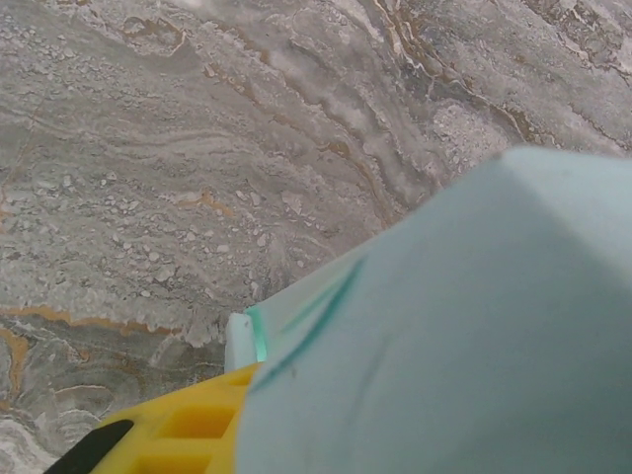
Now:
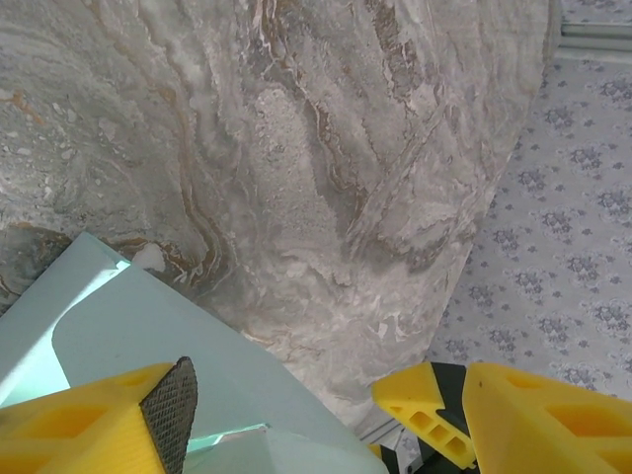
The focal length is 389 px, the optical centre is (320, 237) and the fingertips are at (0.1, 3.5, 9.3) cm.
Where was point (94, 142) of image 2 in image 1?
[284, 220]
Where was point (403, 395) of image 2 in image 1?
out of view
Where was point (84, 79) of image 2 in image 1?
[257, 159]
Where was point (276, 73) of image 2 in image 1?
[442, 90]
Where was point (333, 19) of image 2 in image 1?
[476, 16]
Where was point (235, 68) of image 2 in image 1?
[396, 100]
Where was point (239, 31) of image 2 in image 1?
[384, 63]
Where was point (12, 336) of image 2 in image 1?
out of view
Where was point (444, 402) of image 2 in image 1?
out of view
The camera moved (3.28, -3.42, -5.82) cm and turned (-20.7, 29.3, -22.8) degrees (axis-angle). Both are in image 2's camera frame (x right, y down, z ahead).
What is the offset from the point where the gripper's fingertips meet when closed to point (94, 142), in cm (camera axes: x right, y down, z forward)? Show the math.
Same point in image 1: (284, 220)
Lens distortion: small
Without the rotation = (284, 220) rotated by (20.7, -29.3, 22.8) degrees = (87, -16)
Parallax in y = -16 − 142 = -158 px
Pixels from centre = -16 − 237 = -253 px
Depth = (focal length × move down − pixels from centre × move ahead) / parallax = (389 × (-3.42) − (-253) × (-5.82)) / (-158) = (-1330.38 − 1472.46) / (-158) = -2802.84 / (-158) = 17.7 cm
Right of the camera = (x − centre x) × depth / focal length = (94 − 320) × 17.7 / 389 = -10.3 cm
Down from the camera = (y − centre y) × depth / focal length = (142 − 237) × 17.7 / 389 = -4.3 cm
From the fingertips = (right, down, depth) − fingertips = (-10.3, -4.3, 17.7) − (0.1, 3.5, 9.3) = (-10.4, -7.8, 8.4) cm
Is that point where the fingertips would close? no
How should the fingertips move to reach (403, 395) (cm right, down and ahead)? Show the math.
Same point in image 1: out of view, so can't triangulate
Depth ≈ 21.9 cm
Right of the camera = (x − centre x) × depth / focal length = (403 − 320) × 21.9 / 389 = 4.7 cm
Down from the camera = (y − centre y) × depth / focal length = (395 − 237) × 21.9 / 389 = 8.9 cm
From the fingertips = (right, down, depth) − fingertips = (4.7, 8.9, 21.9) − (0.1, 3.5, 9.3) = (4.6, 5.4, 12.6) cm
Is that point where the fingertips would close? no
